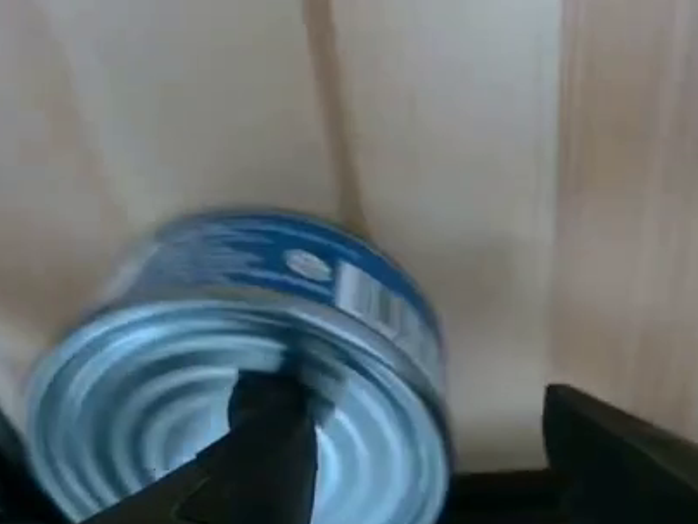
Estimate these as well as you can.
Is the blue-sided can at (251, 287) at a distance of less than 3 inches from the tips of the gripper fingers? Yes.
